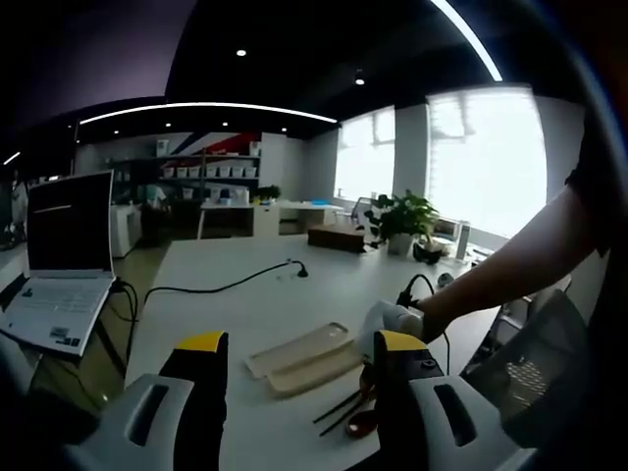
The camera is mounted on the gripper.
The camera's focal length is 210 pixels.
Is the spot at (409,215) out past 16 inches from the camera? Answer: yes
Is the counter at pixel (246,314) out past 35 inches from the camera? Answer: no
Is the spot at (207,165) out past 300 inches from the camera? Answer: no
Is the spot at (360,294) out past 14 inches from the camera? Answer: yes
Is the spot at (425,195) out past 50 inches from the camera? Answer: yes
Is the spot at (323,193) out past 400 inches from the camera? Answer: no
